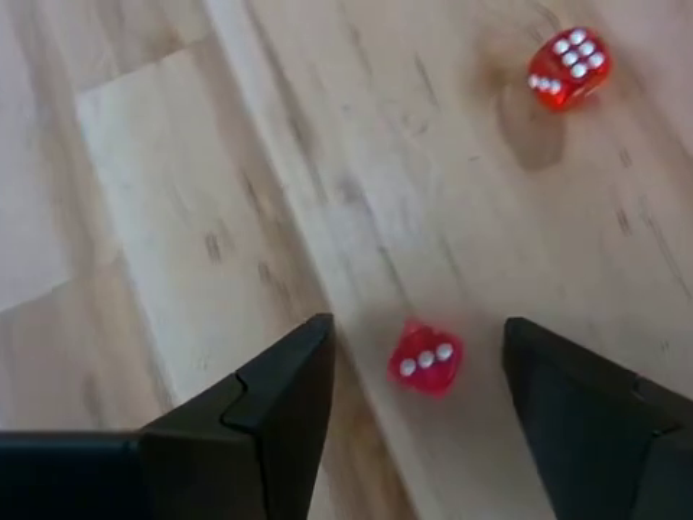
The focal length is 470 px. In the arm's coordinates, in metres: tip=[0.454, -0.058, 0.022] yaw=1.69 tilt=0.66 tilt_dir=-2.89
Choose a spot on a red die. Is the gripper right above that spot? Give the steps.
Red die: at (572, 62)
Spot straight below the gripper: (421, 345)
Error right in the image ~ 0.037 m
Error up in the image ~ 0.061 m
Image right, in the arm's axes = (cos(yaw), sin(yaw)) = (cos(1.69), sin(1.69)) = (-0.119, 0.993)
Image up, in the arm's axes = (-sin(yaw), cos(yaw)) = (-0.993, -0.119)
Move = error right * image right + error up * image up = 0.037 * (-0.119, 0.993) + 0.061 * (-0.993, -0.119) = (-0.065, 0.029) m
New position = tip + move = (0.454, -0.058) + (-0.065, 0.029) = (0.389, -0.029) m
Length of the move = sqrt((-0.065)**2 + 0.029**2) = 0.071 m
Lined up (within 0.02 m)? 0.071 >= 0.02, so no
